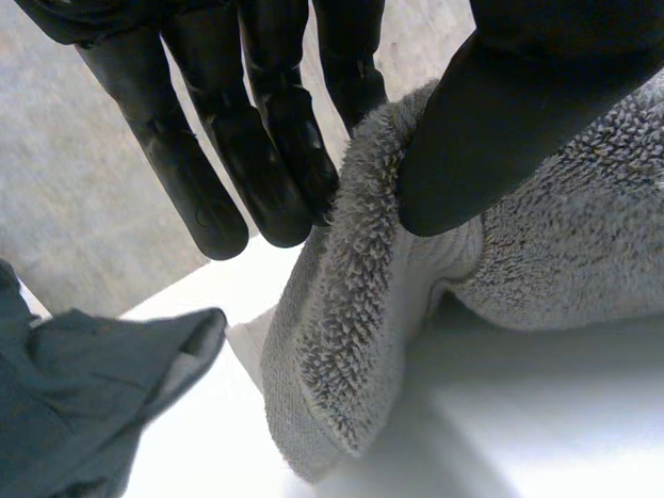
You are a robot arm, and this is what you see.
Between pixel <57, 270> and the towel near <85, 397>, the one more in the foreground is the towel near <85, 397>.
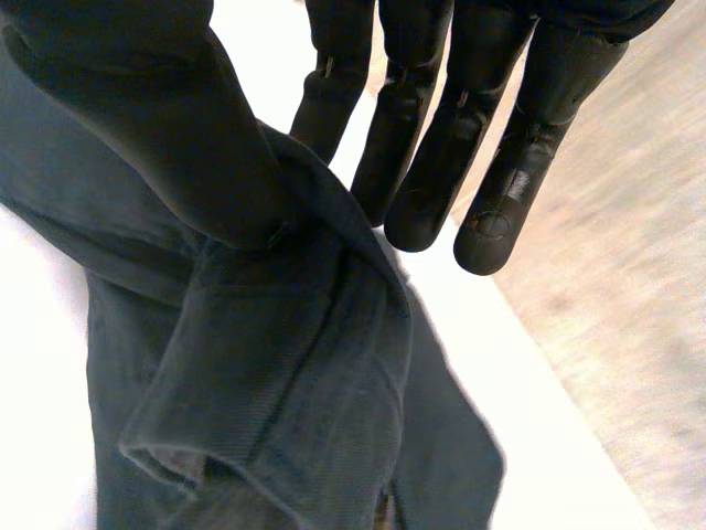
Between pixel <65, 490> and pixel <265, 29>, the one more in the foreground is pixel <65, 490>.
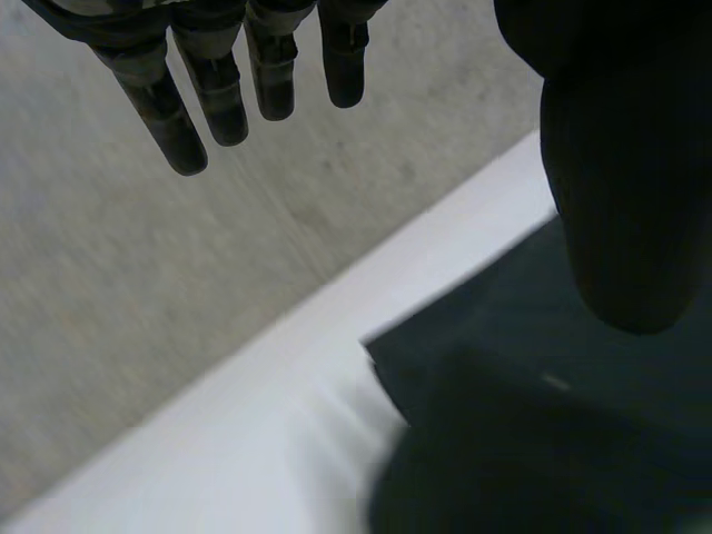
Between pixel <478, 225> and pixel <418, 62>, the one more in the foreground is pixel <478, 225>.
